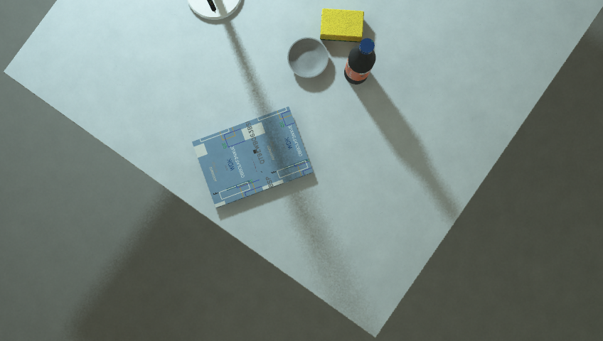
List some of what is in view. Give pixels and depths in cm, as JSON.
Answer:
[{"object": "sponge", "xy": [342, 25], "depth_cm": 130.4}, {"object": "book", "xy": [252, 157], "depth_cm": 130.7}]

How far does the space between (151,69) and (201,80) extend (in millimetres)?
128

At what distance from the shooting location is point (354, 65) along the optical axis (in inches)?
46.86

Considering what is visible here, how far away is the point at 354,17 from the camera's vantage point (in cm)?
130.5

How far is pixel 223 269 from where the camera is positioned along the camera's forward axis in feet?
6.65

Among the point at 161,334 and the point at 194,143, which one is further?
the point at 161,334

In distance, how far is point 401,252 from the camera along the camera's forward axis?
1.31 m

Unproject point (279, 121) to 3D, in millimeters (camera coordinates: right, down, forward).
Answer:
(-54, -118, 1312)

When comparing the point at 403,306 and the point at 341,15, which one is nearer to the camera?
the point at 341,15

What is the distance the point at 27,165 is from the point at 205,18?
1127 millimetres

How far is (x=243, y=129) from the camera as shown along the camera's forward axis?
51.60 inches

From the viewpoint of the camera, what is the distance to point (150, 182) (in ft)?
6.71

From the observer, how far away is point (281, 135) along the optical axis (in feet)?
4.30

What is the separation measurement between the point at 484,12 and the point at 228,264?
4.081 ft

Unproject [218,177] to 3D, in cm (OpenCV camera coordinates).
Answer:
(-19.9, 1.8, 130.4)

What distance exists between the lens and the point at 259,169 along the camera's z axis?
1305 millimetres

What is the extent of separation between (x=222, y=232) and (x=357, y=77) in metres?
0.99
